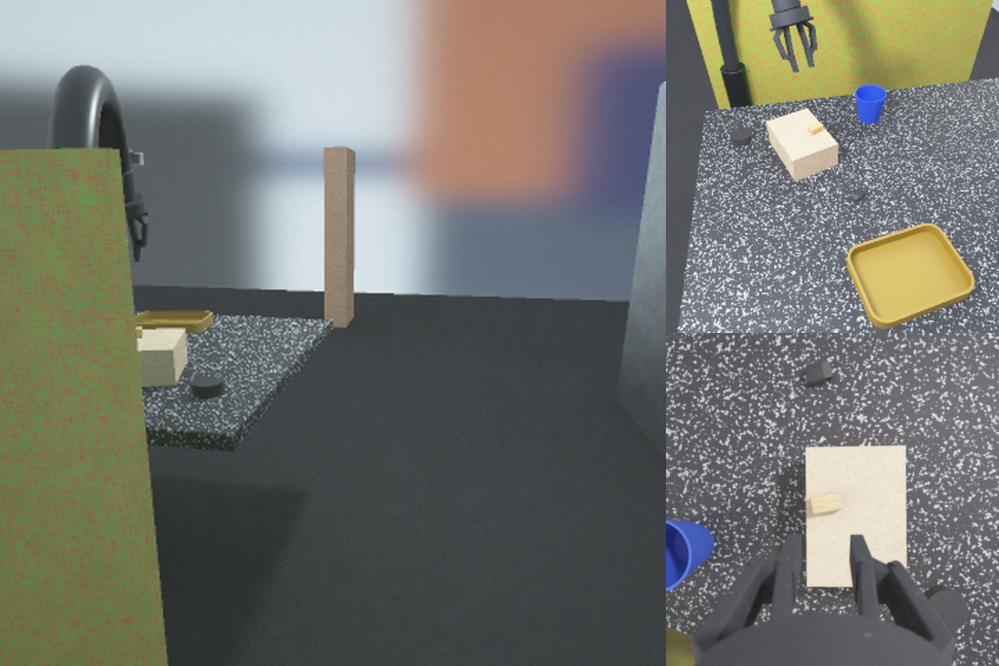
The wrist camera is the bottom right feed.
- Out of the block at column 826, row 503 and the cup at column 679, row 550, which is closer in?
- the block
- Find the depth of the box at column 863, row 512. A rough figure will do.
- 341 mm
- What's the straight distance from the spot at pixel column 986, row 438 over to the plug at column 818, row 373? A rough figure will do.
- 261 mm
- Please give distance of the cup at column 679, row 550 from the box at column 863, row 512. A rough figure will do.
- 288 mm
